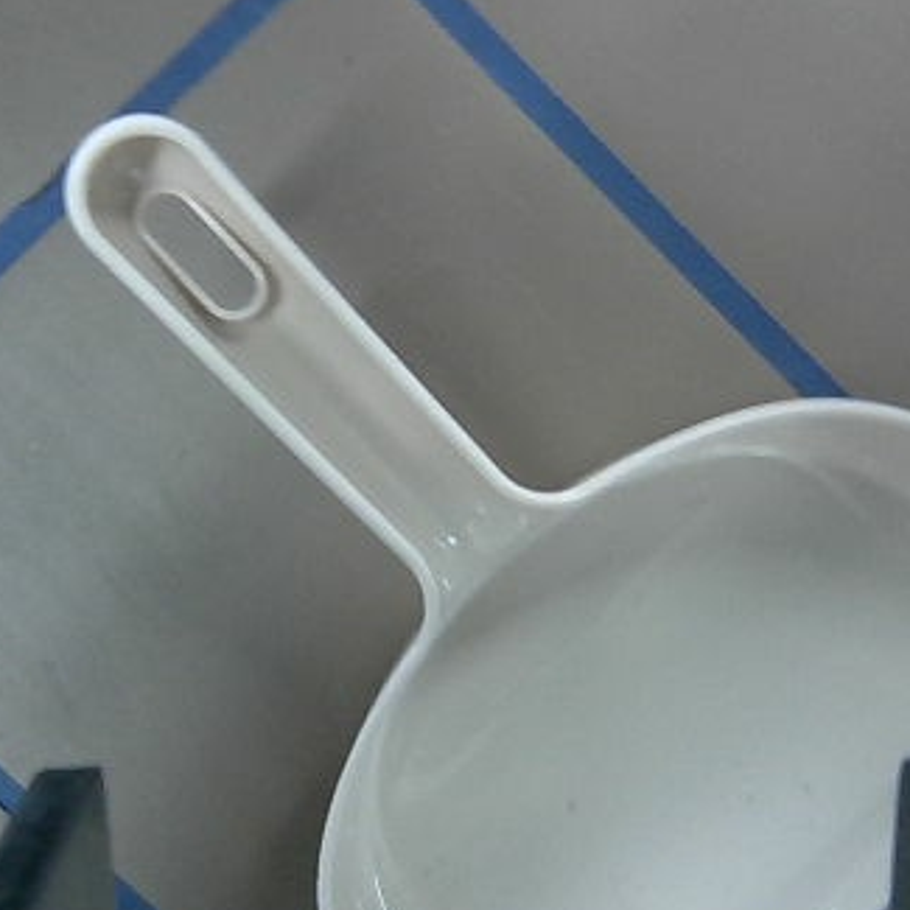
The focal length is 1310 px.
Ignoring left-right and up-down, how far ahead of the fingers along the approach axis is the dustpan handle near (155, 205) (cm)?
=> 20.8 cm
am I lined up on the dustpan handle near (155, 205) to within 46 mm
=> No
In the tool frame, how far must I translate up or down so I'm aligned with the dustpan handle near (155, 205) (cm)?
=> Up: 6.4 cm
